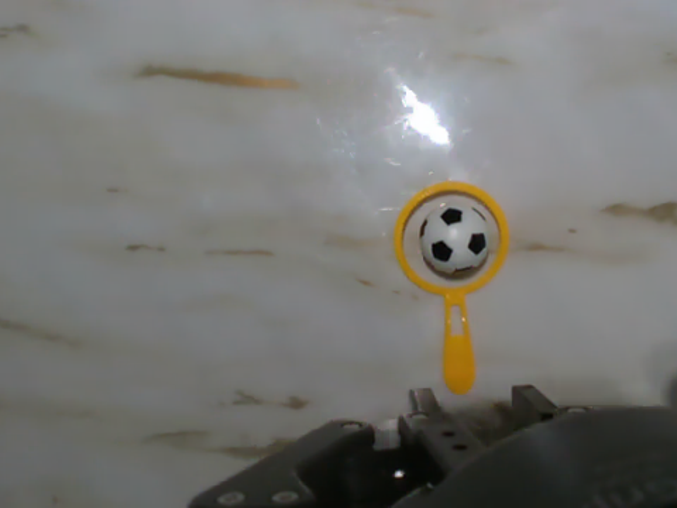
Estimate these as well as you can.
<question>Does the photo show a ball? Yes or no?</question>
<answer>Yes.</answer>
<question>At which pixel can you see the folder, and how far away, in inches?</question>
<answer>I don't see the folder anywhere in the frame.</answer>
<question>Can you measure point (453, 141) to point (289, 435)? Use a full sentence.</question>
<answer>Measured in 3D, the distance from point (453, 141) to point (289, 435) is 7.0 inches.</answer>
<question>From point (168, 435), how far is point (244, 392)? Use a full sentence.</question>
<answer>The direct distance between point (168, 435) and point (244, 392) works out to 1.8 inches.</answer>
